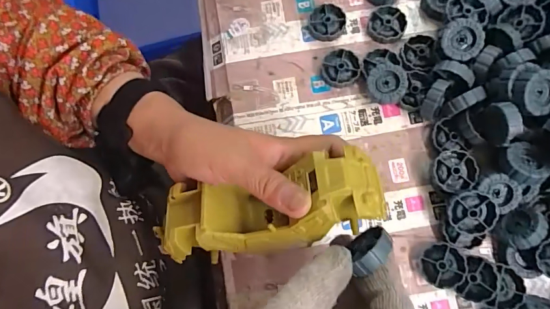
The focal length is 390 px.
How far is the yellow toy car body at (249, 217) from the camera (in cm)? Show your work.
Edge pixels: (155, 231), (379, 179)
Real size ≈ 16.8 cm
Size in the image = √((379 - 155)² + (231 - 179)²) = 230 px
Depth = focal length × real size / size in the image = 390 × 16.8 / 230 = 28.5 cm
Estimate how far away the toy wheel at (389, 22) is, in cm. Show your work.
Edge pixels: (367, 24), (407, 24)
Real size ≈ 4.2 cm
Size in the image = 407 - 367 = 40 px
Depth = focal length × real size / size in the image = 390 × 4.2 / 40 = 41.0 cm
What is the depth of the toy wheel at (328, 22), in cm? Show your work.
Edge pixels: (307, 22), (346, 22)
Real size ≈ 4.1 cm
Size in the image = 346 - 307 = 39 px
Depth = focal length × real size / size in the image = 390 × 4.1 / 39 = 41.0 cm
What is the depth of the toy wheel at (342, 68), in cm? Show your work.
Edge pixels: (320, 69), (360, 69)
Real size ≈ 4.1 cm
Size in the image = 360 - 320 = 40 px
Depth = focal length × real size / size in the image = 390 × 4.1 / 40 = 40.0 cm
